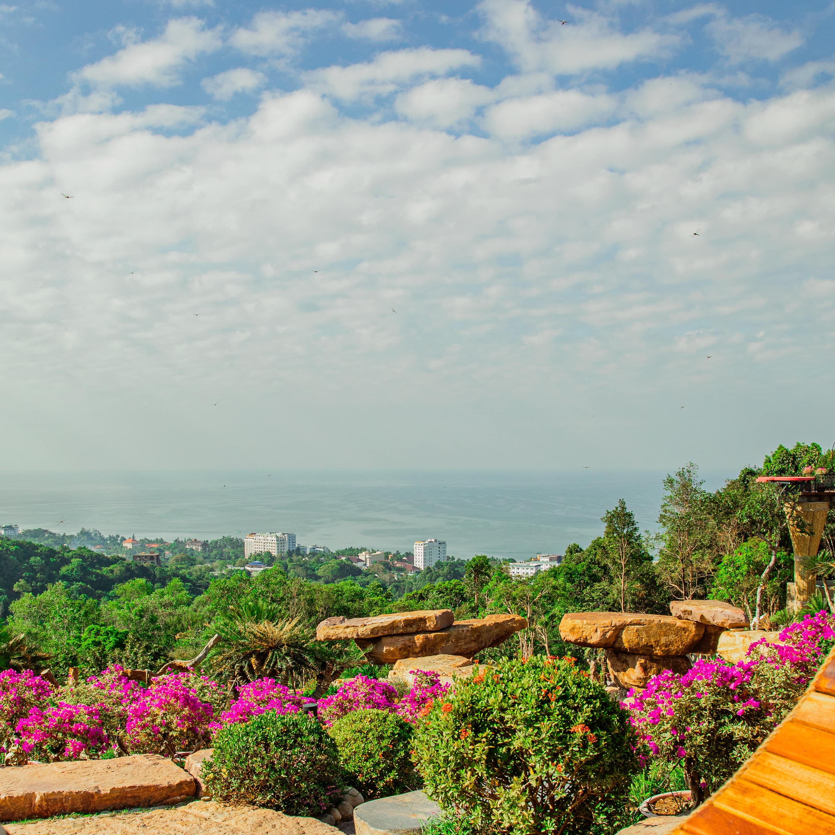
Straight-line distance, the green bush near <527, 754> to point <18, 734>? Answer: roughly 323.5 cm
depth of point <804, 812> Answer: roughly 226.1 cm
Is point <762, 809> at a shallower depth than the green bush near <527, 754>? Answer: yes
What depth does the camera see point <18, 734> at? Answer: roughly 602.8 cm
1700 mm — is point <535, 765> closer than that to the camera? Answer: no
